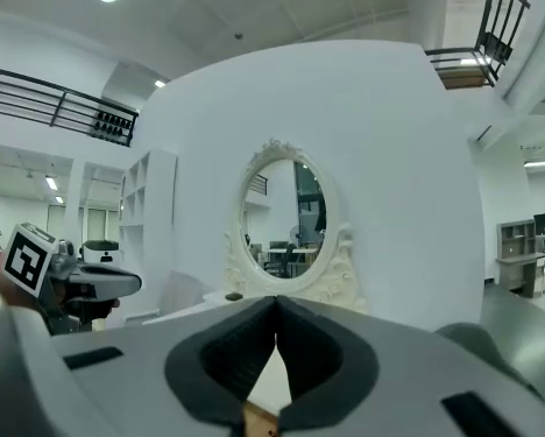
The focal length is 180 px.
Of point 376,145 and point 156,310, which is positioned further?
point 156,310

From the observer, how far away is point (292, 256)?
76.9 centimetres

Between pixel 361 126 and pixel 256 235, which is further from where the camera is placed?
pixel 256 235

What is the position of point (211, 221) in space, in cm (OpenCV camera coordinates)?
(-37.6, 2.3, 105.0)

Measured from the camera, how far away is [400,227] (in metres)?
0.55

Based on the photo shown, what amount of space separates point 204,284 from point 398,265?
1052mm

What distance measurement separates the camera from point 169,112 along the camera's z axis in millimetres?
1655

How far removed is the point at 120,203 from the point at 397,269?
8.268 feet

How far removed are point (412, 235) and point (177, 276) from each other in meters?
1.43

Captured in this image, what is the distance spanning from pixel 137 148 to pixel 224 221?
91.79 inches

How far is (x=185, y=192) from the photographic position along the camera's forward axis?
1.26m

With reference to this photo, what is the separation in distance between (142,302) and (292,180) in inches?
53.98

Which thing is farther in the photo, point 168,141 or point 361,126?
point 168,141

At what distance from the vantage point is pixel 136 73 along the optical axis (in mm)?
3134

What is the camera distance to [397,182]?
1.815 feet

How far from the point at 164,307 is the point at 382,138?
1.68 m

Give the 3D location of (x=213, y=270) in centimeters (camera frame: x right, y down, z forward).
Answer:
(-35.3, 31.5, 100.7)

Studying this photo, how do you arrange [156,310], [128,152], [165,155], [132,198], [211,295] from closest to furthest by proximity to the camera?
[211,295], [156,310], [165,155], [132,198], [128,152]

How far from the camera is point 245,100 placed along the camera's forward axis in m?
0.98

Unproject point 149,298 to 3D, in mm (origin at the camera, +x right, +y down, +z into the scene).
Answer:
(-944, 622, 1135)

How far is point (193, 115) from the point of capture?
4.343 ft

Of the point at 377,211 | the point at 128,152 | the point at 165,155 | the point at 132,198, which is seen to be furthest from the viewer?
the point at 128,152

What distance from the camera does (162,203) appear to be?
1.31 metres
